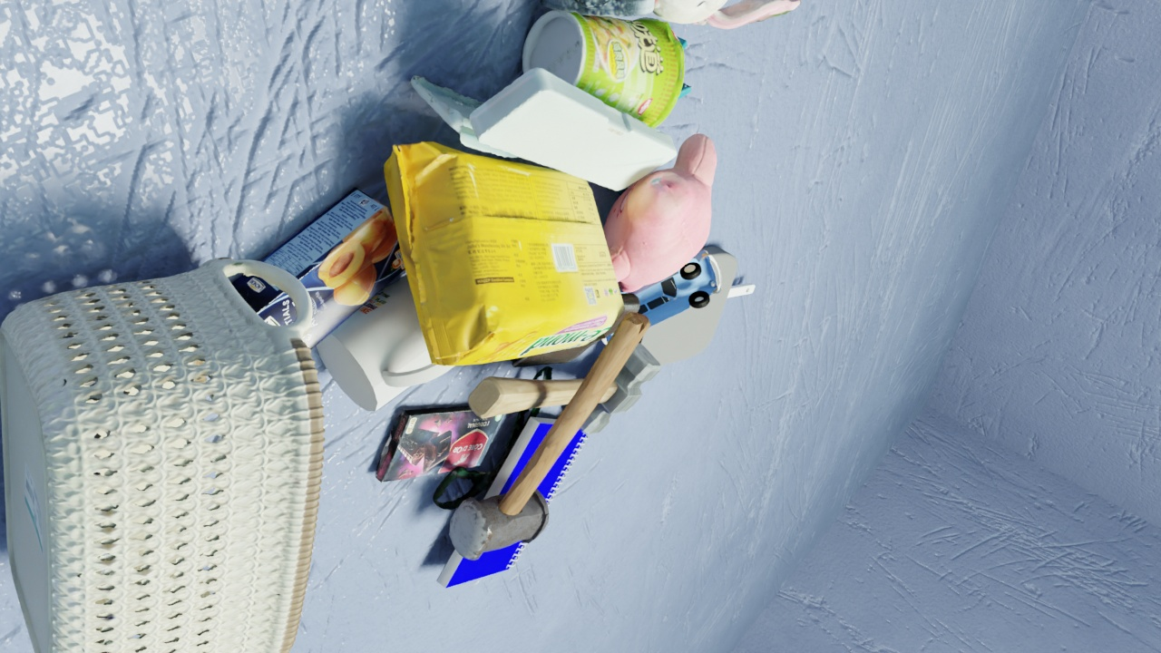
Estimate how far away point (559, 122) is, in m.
0.603
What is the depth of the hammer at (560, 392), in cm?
87.0
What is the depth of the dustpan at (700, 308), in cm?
113.6
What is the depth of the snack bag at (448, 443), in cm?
82.6
